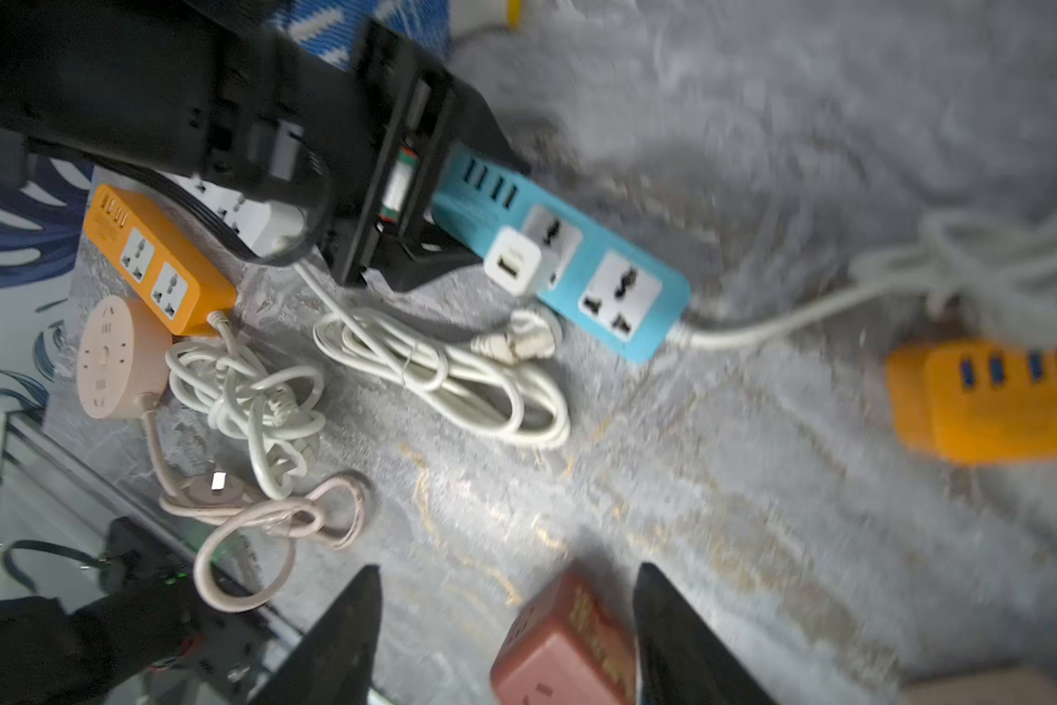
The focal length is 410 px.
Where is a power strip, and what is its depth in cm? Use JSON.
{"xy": [468, 208], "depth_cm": 24.2}
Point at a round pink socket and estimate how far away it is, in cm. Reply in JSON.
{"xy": [115, 360], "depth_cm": 33.5}
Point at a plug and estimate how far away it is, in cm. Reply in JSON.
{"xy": [513, 262], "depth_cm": 20.6}
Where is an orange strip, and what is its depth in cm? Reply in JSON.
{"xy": [157, 267], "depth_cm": 33.0}
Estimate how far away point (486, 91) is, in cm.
27.4
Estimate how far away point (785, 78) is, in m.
0.22
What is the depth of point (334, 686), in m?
0.07
